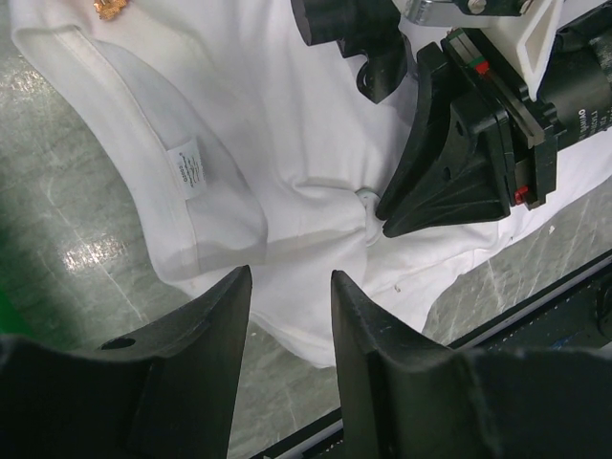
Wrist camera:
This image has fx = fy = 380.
Prompt: Gripper needs to line up with the white garment @ <222, 74>. Right or left?
A) right
B) left
Response: B)

Prompt: In terms of horizontal position, is the small rectangular label to the right of the gripper?
A) Yes
B) No
Response: B)

Prompt: Would the fingertips go beyond being level with the small rectangular label if the gripper moved 5cm the way it points?
A) No
B) Yes
Response: A)

